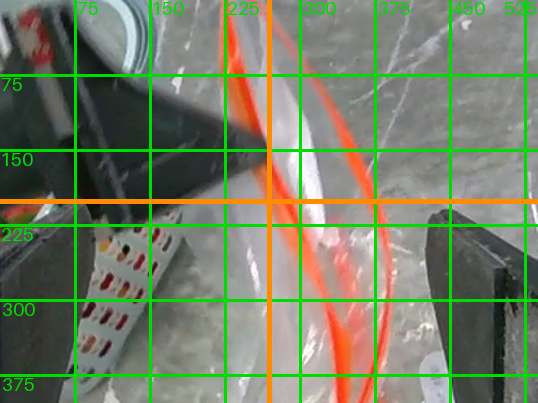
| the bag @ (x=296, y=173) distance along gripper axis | 10.8 centimeters |
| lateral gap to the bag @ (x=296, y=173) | 0.9 centimeters to the right |
